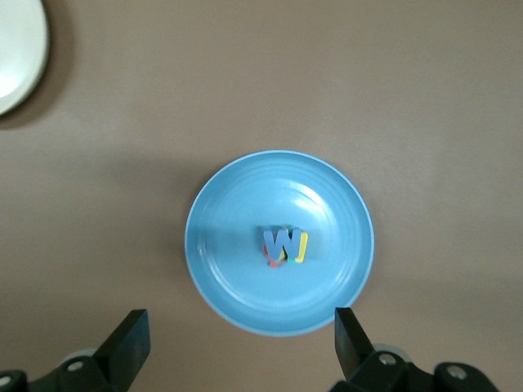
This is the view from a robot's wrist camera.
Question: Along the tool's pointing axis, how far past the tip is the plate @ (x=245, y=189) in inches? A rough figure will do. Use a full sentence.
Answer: Looking down the gripper's axis, the fingertips are behind the plate @ (x=245, y=189) by 7 inches.

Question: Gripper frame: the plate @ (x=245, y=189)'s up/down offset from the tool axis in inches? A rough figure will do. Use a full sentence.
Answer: In end-effector coordinates, the vertical delta from the gripper's pointing axis to the plate @ (x=245, y=189) is 2 inches up.

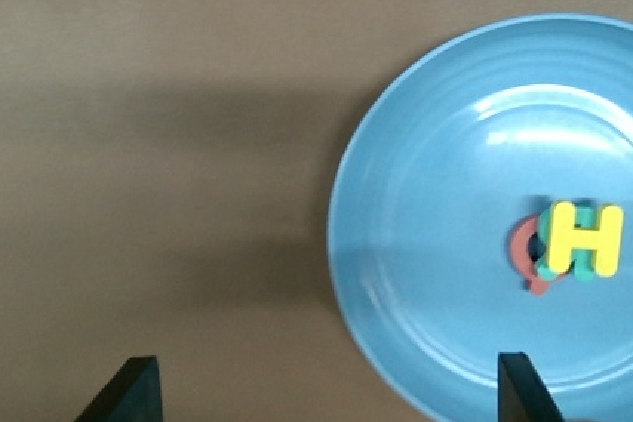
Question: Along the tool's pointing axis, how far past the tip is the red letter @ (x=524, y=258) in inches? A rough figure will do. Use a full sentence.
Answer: Looking down the gripper's axis, the fingertips are behind the red letter @ (x=524, y=258) by 4 inches.

